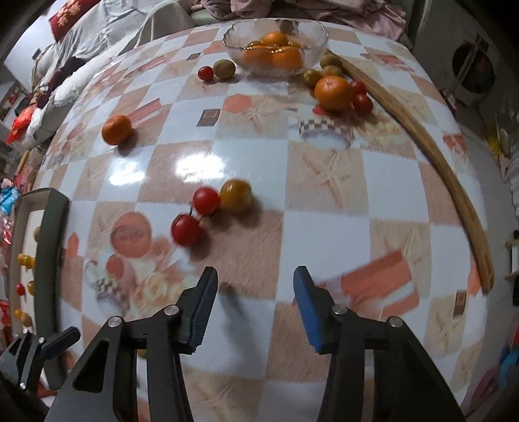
To stop the orange @ (334, 93) from being pushed sideways into the brownish round fruit @ (117, 129), which side of the orange @ (334, 93) should a stopper go on, left or right, as the camera sees it?
=> left
Which way, right or left, would the orange @ (334, 93) travel in the picture if someone kicked it straight away from the brownish round fruit @ (117, 129)?
=> right
